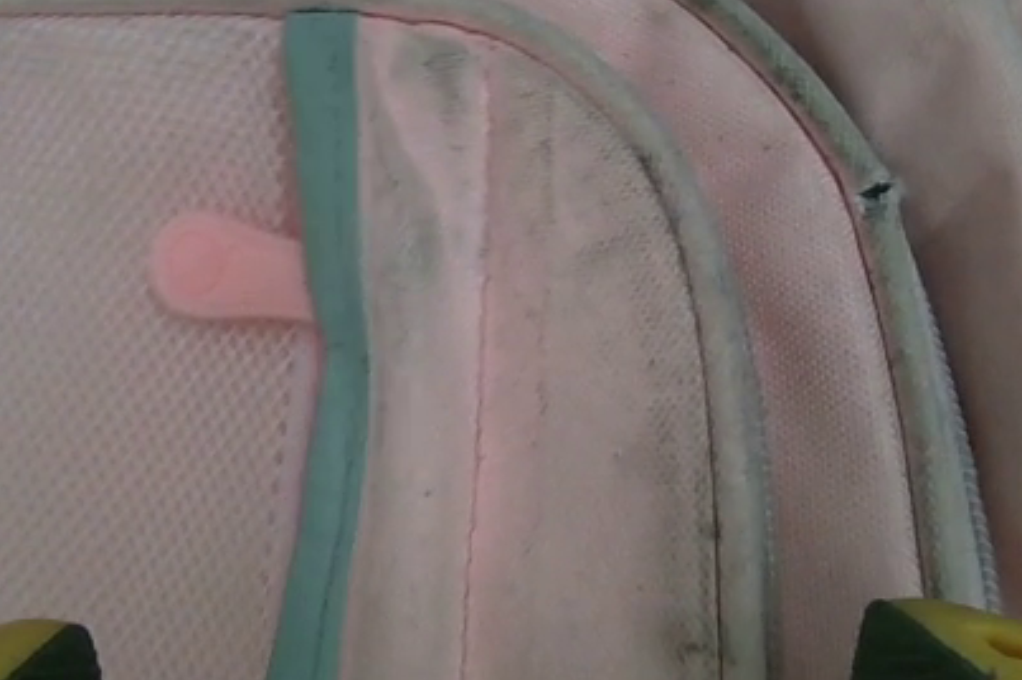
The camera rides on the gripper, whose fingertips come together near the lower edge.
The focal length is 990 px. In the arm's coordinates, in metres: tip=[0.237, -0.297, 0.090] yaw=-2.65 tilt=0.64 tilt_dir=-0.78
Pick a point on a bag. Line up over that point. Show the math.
Bag: pixel (450, 255)
Spot straight below the gripper: (503, 614)
Gap right in the image ≈ -0.006 m
Gap up in the image ≈ 0.041 m
Image right, in the arm's axes = (cos(yaw), sin(yaw)) = (cos(-2.65), sin(-2.65)) = (-0.882, -0.472)
Image up, in the arm's axes = (-sin(yaw), cos(yaw)) = (0.472, -0.882)
Move = gap right · image right + gap up · image up = -0.006 · (-0.882, -0.472) + 0.041 · (0.472, -0.882) = (0.025, -0.033) m
New position = tip + move = (0.237, -0.297) + (0.025, -0.033) = (0.262, -0.330) m
Length of the move = √(0.025² + (-0.033)²) = 0.041 m
Already lined up (within 0.02 m)? 0.041 ≥ 0.02, so no
